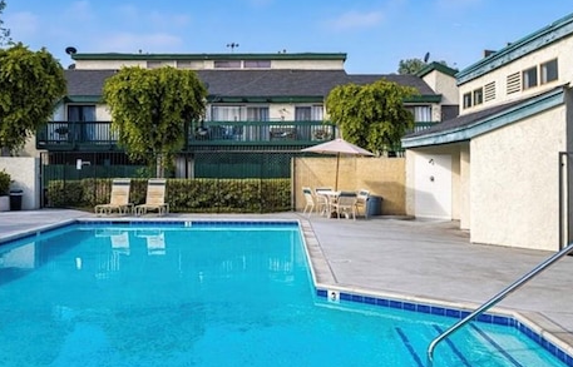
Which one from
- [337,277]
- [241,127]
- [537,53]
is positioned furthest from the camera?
[241,127]

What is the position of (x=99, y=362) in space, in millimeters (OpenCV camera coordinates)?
(-1886, 1804, 5273)

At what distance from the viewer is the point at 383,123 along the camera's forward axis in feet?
69.8

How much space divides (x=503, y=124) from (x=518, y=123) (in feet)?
1.08

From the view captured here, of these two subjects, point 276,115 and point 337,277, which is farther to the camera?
point 276,115

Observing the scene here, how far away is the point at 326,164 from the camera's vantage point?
19293mm

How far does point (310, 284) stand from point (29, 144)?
2204 centimetres

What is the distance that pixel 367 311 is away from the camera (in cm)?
669

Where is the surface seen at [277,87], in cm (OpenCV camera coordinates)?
(-49, -536, 2854)

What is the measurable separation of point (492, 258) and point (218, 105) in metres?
19.5

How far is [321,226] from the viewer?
14501 mm

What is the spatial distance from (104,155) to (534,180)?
20.7m

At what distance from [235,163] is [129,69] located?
558 cm

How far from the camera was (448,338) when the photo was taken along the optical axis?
19.3ft

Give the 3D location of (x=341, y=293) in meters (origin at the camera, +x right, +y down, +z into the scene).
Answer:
(0.74, 1.48, 7.11)

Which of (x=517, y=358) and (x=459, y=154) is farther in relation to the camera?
(x=459, y=154)

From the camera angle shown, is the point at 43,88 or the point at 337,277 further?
the point at 43,88

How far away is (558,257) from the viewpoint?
178 inches

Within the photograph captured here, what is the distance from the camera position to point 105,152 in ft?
81.2

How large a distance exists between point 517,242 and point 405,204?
25.2 feet

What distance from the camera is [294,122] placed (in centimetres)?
2523

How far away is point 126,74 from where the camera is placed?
19731mm

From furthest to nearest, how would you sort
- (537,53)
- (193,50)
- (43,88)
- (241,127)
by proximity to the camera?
1. (193,50)
2. (241,127)
3. (43,88)
4. (537,53)
